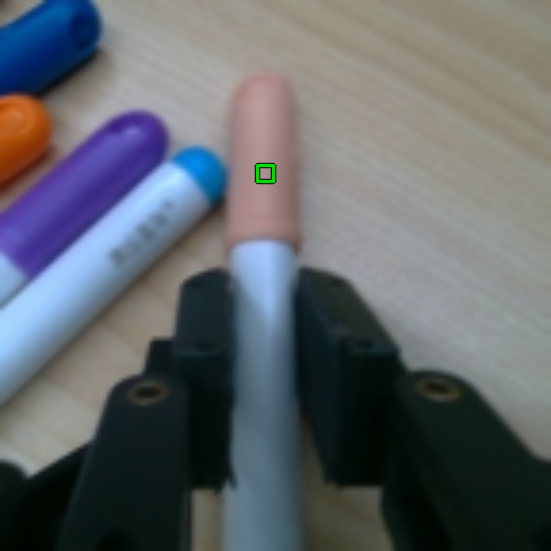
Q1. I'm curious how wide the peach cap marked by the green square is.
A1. 1.5 cm.

